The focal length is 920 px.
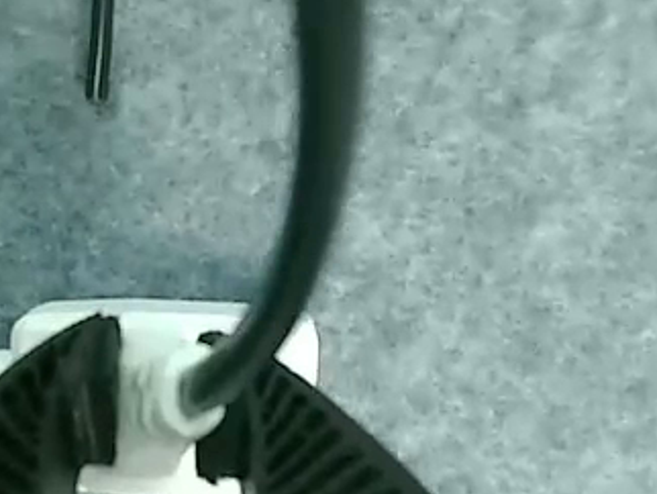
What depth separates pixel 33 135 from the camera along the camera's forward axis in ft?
0.501

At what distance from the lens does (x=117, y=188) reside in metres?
0.156

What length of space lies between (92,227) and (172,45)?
0.034m

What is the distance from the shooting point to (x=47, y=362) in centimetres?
11.5

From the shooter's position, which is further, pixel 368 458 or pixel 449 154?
pixel 449 154

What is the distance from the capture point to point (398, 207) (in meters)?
0.157

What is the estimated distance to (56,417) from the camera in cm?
10.7

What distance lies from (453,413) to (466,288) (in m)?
0.022

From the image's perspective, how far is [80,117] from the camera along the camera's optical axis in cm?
15.3

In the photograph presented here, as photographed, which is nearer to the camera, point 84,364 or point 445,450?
point 84,364

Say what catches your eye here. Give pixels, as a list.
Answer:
- white socket block (147,474)
- plug (168,390)

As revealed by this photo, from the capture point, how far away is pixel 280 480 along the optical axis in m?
0.102

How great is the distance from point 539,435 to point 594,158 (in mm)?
48

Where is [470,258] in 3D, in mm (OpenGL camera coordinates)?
(24, -2, -160)

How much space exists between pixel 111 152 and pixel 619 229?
8.7cm

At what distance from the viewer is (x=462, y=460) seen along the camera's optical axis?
16.4 centimetres

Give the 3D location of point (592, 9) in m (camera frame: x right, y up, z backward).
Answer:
(0.043, 0.039, -0.155)
